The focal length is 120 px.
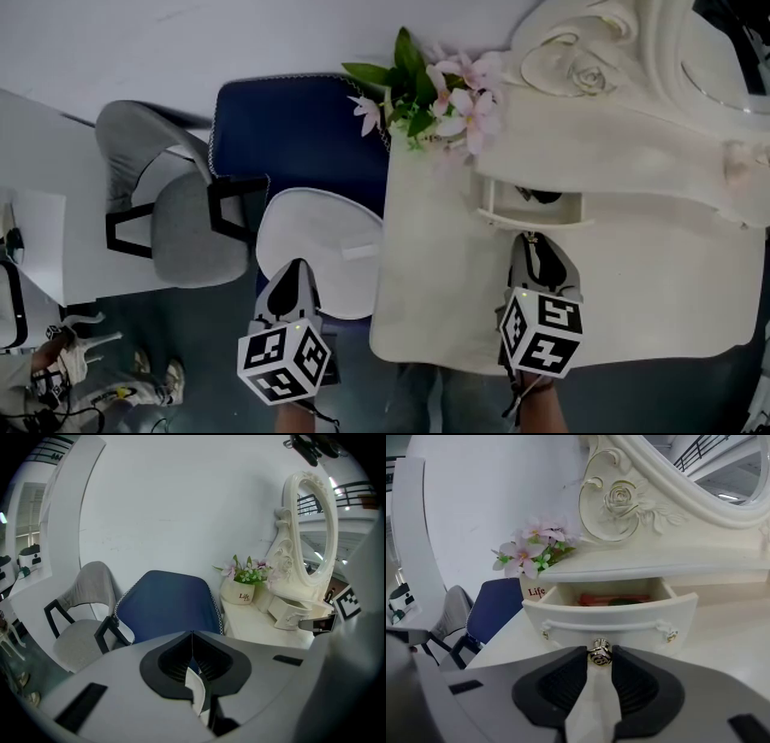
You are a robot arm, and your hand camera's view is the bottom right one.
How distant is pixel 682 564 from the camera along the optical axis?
105 millimetres

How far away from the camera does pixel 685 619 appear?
0.293ft

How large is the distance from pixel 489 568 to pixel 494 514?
209 mm

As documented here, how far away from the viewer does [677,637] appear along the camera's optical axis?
0.316ft

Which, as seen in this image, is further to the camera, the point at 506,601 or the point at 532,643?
the point at 506,601

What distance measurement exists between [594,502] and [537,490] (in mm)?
169

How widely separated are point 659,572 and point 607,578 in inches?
2.25

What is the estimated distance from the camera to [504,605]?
0.392 metres

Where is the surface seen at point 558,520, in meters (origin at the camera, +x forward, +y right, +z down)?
(0.214, -0.039, -0.127)

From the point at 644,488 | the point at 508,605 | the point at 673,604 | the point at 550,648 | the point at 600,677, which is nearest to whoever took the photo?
the point at 673,604

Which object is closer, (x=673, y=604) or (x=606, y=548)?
(x=673, y=604)

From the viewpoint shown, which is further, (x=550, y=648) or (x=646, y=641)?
(x=550, y=648)

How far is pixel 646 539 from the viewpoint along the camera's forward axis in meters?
0.208

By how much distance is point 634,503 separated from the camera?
17.2 centimetres

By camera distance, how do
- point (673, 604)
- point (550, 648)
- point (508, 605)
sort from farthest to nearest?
1. point (508, 605)
2. point (550, 648)
3. point (673, 604)

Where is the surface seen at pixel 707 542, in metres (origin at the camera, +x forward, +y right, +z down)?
(0.162, 0.263, -0.099)

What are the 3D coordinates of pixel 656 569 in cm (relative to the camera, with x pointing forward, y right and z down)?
(11.2, 8.2, -2.1)

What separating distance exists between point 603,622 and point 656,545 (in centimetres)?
20.2

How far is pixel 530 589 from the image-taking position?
26.8 centimetres

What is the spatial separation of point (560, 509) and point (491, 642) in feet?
1.075

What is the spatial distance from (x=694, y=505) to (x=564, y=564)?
261mm

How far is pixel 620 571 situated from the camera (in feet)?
0.406

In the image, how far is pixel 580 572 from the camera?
142 millimetres
